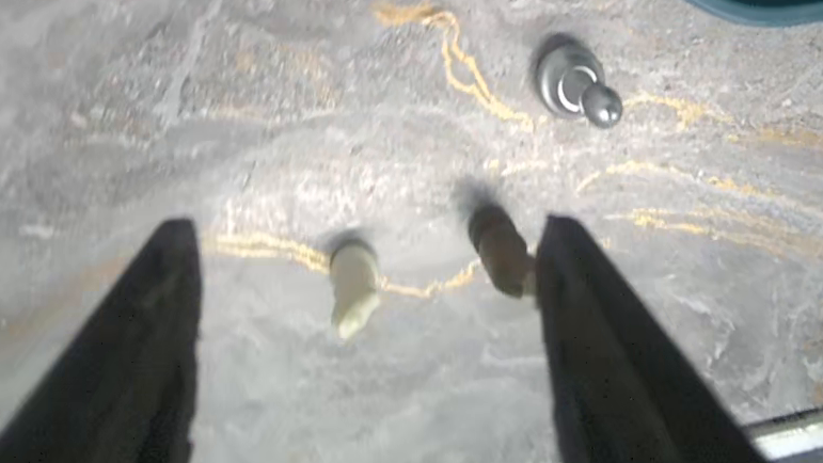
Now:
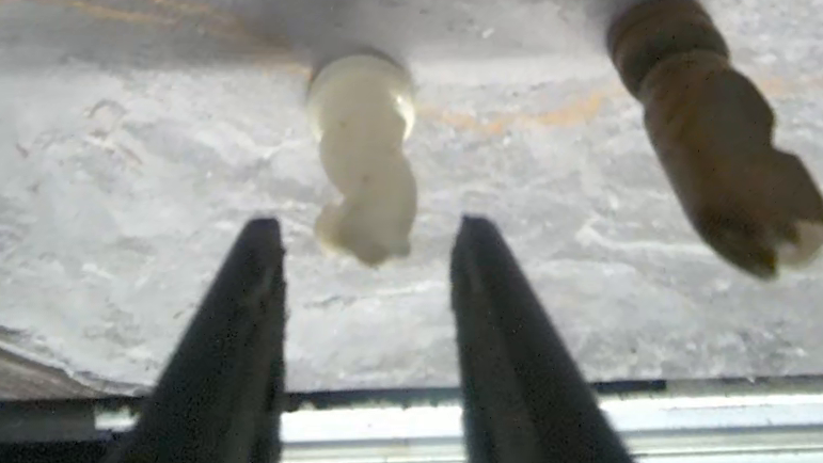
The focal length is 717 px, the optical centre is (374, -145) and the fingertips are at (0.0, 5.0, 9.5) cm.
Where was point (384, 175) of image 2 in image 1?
[362, 293]
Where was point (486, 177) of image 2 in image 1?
[430, 326]
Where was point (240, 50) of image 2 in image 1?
[307, 265]
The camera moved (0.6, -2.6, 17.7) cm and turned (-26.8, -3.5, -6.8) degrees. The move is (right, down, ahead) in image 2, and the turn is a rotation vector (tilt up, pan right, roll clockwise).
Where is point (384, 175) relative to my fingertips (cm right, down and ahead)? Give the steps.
Match in image 1: (362, 293)
Lens distortion: small, but non-square pixels can throw off triangulation
Depth by eye ≈ 9.9 cm
Right of the camera ≈ 0.1 cm
Down from the camera ≈ 4.1 cm
Offset = (right, down, depth) − fingertips = (0.1, 4.1, 9.9) − (0.0, 5.0, 9.5) = (0.1, -0.9, 0.4) cm
Between the fingers? maybe
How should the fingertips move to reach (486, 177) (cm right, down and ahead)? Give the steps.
Match in image 1: (430, 326)
Lens distortion: small, but non-square pixels can throw off triangulation
Depth by eye ≈ 12.9 cm
Right of the camera ≈ 2.0 cm
Down from the camera ≈ 5.5 cm
Offset = (right, down, depth) − fingertips = (2.0, 5.5, 12.9) − (0.0, 5.0, 9.5) = (2.0, 0.5, 3.4) cm
Between the fingers? no
